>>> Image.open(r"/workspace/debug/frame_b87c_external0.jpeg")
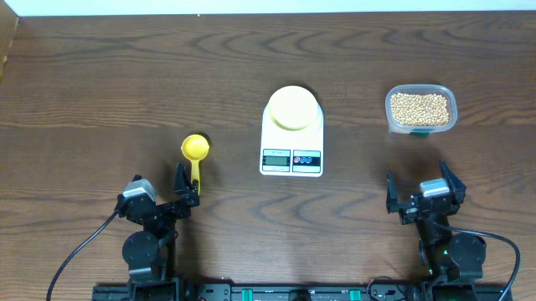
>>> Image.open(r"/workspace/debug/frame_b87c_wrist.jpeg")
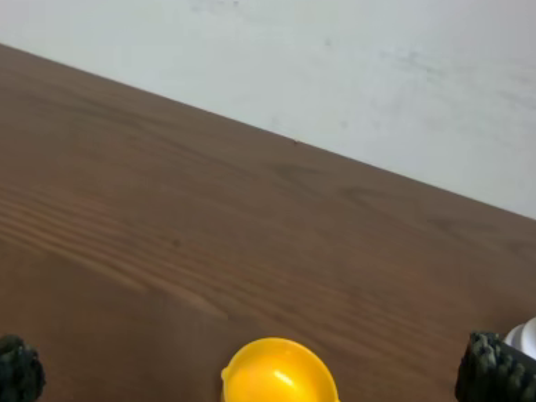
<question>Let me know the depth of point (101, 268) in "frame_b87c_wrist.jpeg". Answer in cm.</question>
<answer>about 31.7 cm</answer>
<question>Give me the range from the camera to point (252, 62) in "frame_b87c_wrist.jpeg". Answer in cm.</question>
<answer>about 56.7 cm</answer>
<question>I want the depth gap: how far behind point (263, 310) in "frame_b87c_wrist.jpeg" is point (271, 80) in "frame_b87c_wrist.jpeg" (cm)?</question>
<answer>about 24.5 cm</answer>
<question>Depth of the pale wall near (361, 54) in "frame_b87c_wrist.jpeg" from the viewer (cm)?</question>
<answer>about 54.3 cm</answer>
